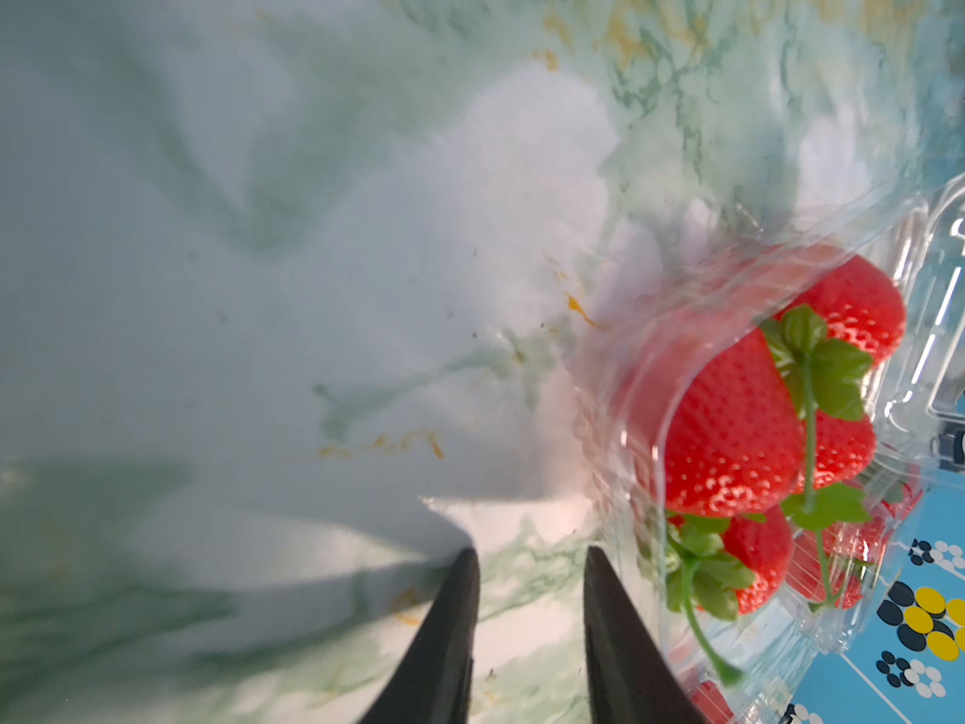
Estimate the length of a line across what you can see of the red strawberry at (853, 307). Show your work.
Physical size ≈ 2.3 cm
Opposite edges: (835, 338), (877, 268)
Size in pixels = √((877 - 835)² + (338 - 268)²) = 82 px
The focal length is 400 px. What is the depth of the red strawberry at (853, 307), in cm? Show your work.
Depth = focal length · physical size / size in pixels = 400 · 2.3 / 82 = 11.2 cm
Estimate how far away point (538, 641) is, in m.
0.130
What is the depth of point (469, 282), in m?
0.073
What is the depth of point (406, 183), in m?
0.062
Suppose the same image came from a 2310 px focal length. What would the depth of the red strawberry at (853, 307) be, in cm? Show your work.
Depth = focal length · physical size / size in pixels = 2310 · 2.3 / 82 = 64.8 cm
